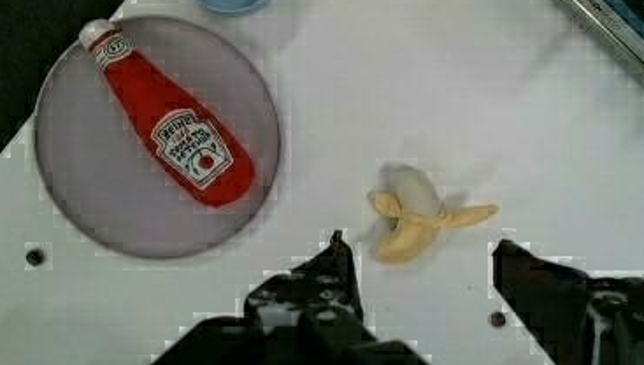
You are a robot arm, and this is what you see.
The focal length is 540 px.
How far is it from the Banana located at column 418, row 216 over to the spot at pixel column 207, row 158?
about 22.2 cm

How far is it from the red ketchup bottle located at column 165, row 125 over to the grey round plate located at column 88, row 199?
about 13.3 cm

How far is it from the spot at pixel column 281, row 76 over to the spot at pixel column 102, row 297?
about 30.4 cm

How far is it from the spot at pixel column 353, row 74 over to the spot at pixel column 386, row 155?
about 9.4 cm

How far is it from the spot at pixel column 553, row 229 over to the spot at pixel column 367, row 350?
about 54.7 cm

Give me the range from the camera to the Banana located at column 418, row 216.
about 56.3 cm

